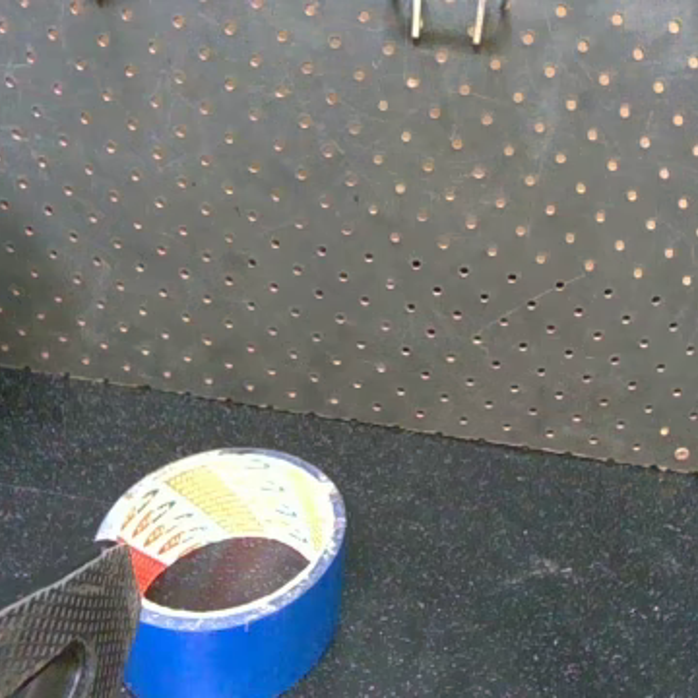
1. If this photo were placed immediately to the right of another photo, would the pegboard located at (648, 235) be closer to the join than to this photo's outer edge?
no
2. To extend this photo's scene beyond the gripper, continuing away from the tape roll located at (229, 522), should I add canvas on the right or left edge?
right
